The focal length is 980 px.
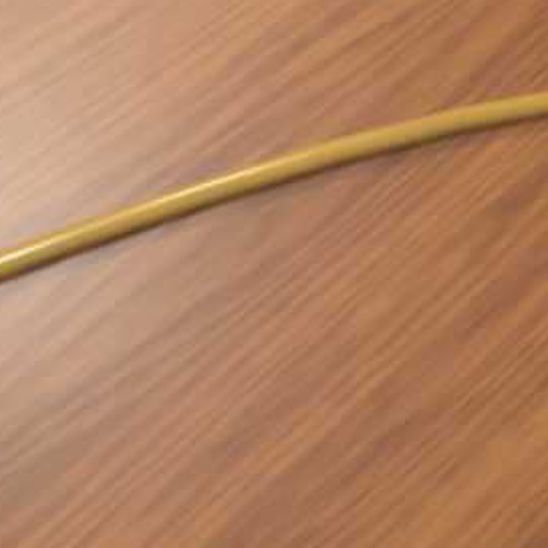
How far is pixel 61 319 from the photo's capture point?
0.19m

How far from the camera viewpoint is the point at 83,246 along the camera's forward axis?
196 millimetres

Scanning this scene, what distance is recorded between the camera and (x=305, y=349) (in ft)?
0.66

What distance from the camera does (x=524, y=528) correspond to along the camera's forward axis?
0.20 meters

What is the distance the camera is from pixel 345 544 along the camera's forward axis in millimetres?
195

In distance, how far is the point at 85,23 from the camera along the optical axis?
20.9 centimetres

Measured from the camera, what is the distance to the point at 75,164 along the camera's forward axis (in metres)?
0.20
